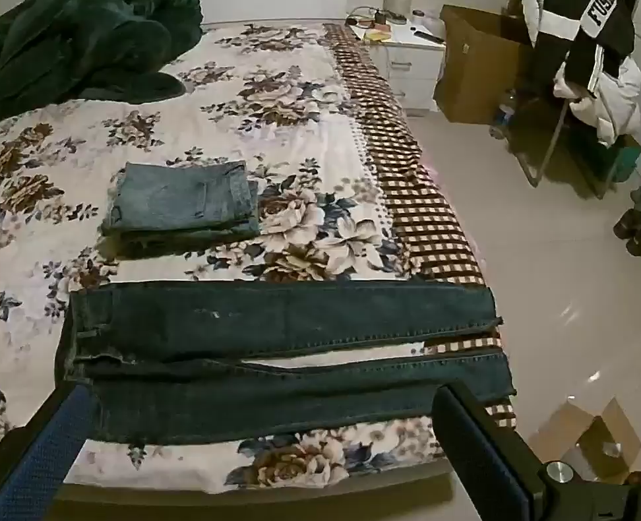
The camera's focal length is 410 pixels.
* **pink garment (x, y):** pink garment not visible
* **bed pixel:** <330, 469>
